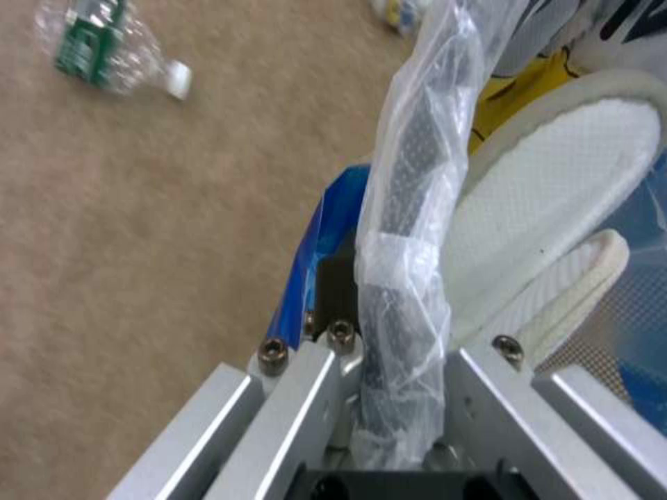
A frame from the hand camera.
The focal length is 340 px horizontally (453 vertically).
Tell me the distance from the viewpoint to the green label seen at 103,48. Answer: Its depth is about 37.2 cm.
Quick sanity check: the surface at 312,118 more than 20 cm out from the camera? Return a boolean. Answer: true
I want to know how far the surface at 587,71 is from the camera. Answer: Looks like 14.6 cm.
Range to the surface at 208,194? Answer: The surface at 208,194 sits about 40.3 cm away.
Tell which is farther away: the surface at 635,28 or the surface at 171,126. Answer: Looks like the surface at 171,126.
